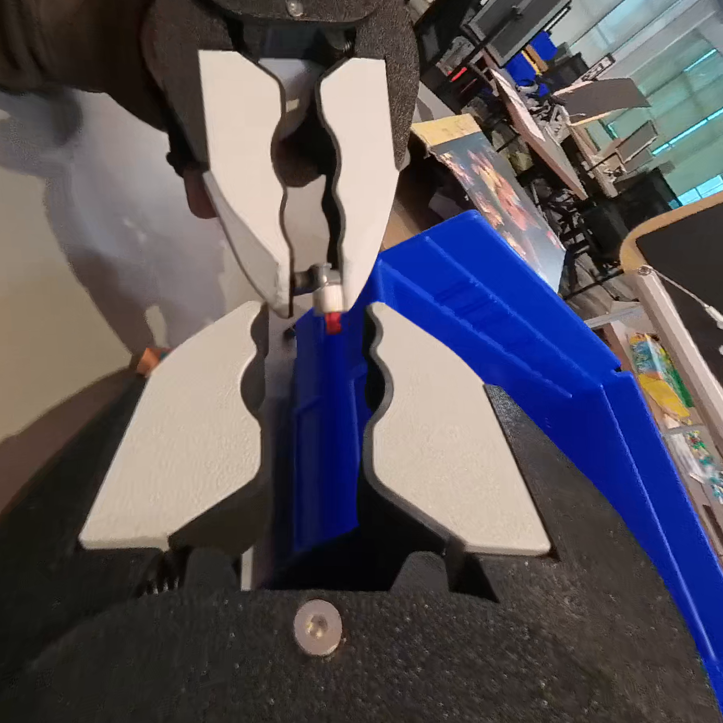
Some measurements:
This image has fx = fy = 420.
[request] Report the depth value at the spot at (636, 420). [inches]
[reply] 15.3in.
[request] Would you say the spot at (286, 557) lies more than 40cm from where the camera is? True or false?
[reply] False.
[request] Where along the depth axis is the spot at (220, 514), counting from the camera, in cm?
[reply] 6.7cm.
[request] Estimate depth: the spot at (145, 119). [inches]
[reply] 8.3in.
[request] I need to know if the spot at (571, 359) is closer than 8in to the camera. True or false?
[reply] False.
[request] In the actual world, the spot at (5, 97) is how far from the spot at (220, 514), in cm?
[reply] 29.6cm.
